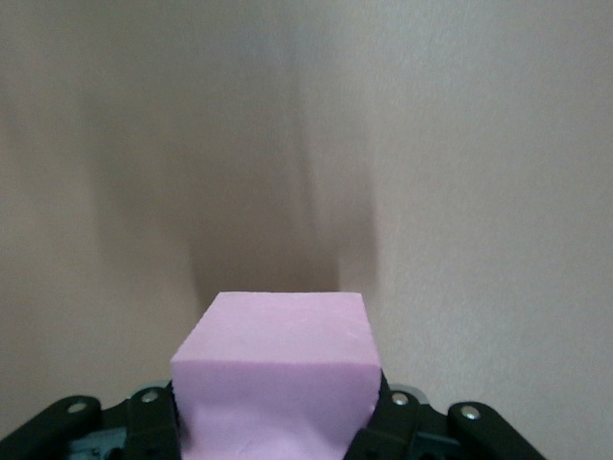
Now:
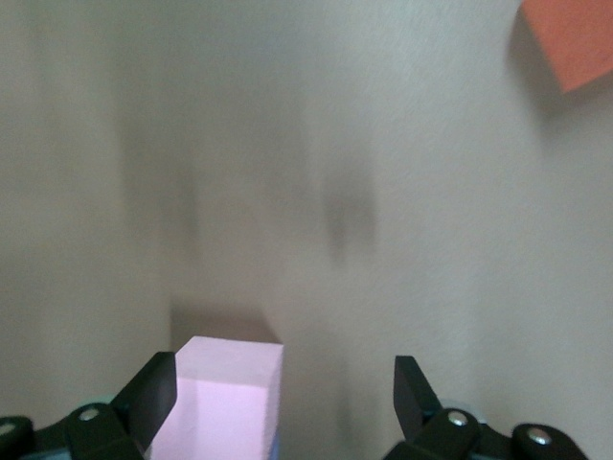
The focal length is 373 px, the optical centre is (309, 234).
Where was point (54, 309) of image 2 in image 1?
[49, 294]
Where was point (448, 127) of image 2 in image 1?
[543, 19]
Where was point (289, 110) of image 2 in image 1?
[330, 16]
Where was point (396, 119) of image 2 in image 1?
[471, 14]
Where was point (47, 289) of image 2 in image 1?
[39, 271]
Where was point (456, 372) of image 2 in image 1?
[565, 342]
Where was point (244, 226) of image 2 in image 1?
[280, 172]
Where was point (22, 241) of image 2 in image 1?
[4, 212]
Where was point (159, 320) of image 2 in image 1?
[179, 300]
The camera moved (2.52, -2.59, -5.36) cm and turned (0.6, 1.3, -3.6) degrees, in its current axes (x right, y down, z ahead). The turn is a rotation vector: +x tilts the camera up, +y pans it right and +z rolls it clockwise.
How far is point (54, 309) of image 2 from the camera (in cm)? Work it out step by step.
Match in image 1: (49, 294)
Lens distortion: small
With the camera's turn undone = (49, 294) rotated by (-0.6, -1.3, 3.6) degrees = (32, 282)
Parallax in y = 282 - 309 = -27 px
Pixels from centre = 282 - 234 = 48 px
Depth = (focal length · move down - pixels from centre · move ahead) / parallax = (373 · (-2.59) - 48 · (-5.36)) / (-27) = (-966.07 - (-257.28)) / (-27) = -708.79 / (-27) = 26.3 cm
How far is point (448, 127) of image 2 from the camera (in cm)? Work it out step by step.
Match in image 1: (543, 19)
Lens distortion: small
With the camera's turn undone = (543, 19) rotated by (-0.6, -1.3, 3.6) degrees = (543, 42)
Parallax in x = 543 - 448 = 95 px
Pixels from centre = 543 - 309 = 234 px
Depth = (focal length · move right - pixels from centre · move ahead) / parallax = (373 · 2.52 - 234 · (-5.36)) / 95 = (939.96 - (-1254.24)) / 95 = 2194.2 / 95 = 23.1 cm
